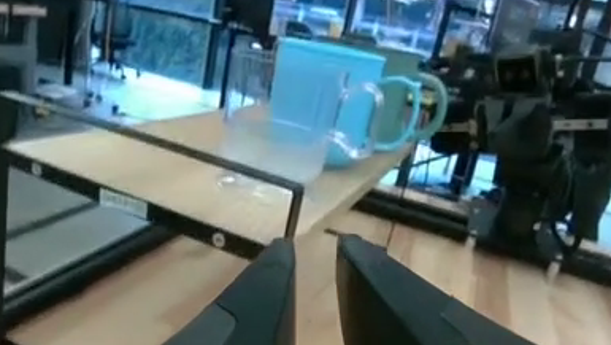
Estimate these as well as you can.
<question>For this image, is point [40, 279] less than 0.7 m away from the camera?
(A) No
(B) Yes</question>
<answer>(B) Yes</answer>
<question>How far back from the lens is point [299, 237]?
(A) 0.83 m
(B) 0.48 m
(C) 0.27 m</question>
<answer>(C) 0.27 m</answer>
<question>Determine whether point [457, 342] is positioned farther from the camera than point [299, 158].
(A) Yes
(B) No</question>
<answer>(B) No</answer>
